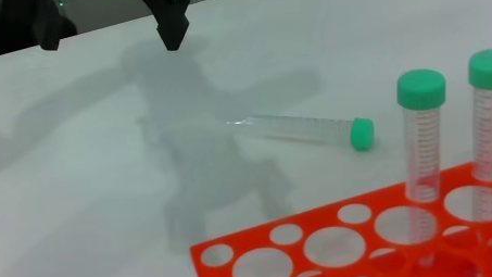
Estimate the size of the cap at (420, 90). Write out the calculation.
Real size ≈ 2.1 cm
Endpoints: (398, 90), (444, 90)
Size in the image = 444 − 398 = 46 px
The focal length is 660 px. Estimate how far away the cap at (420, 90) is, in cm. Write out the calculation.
Depth = focal length × real size ÷ size in the image = 660 × 2.1 ÷ 46 = 30.1 cm
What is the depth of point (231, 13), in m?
0.76
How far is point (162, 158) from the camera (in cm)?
53.1
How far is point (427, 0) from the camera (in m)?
0.69
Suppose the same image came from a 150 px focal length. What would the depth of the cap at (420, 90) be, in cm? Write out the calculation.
Depth = focal length × real size ÷ size in the image = 150 × 2.1 ÷ 46 = 6.8 cm
